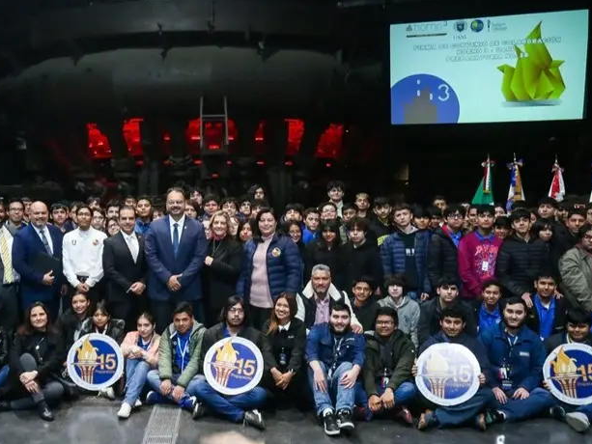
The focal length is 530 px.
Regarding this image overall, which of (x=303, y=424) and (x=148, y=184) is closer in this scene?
(x=303, y=424)

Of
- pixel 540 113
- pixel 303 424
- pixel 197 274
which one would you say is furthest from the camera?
pixel 540 113

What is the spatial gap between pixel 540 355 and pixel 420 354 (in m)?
1.32

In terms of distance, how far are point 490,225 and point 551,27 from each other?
8.63 m

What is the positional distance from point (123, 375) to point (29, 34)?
14.6 meters

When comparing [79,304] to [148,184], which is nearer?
[79,304]

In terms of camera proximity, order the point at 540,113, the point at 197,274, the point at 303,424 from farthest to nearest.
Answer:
the point at 540,113
the point at 197,274
the point at 303,424

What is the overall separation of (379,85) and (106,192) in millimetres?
8821

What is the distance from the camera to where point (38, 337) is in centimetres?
586

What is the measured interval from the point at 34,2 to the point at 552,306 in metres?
18.6

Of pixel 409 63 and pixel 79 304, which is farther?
pixel 409 63

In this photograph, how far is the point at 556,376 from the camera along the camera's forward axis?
5.96 meters

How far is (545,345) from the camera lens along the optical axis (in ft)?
20.6

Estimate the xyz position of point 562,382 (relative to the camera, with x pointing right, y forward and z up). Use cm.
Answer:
(269, 596, -163)

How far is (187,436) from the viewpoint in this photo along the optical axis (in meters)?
5.25

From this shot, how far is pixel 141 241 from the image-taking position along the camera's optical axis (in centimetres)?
685

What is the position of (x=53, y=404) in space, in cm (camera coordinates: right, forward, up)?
(-268, 572, -200)

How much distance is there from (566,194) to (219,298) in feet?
39.3

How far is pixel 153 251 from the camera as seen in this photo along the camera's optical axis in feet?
22.1

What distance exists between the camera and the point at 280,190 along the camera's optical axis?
1574 centimetres

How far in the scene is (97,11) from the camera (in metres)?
15.0

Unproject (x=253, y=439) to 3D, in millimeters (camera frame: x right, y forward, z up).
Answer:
(-442, 5279, -2092)

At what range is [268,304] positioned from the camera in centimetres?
681
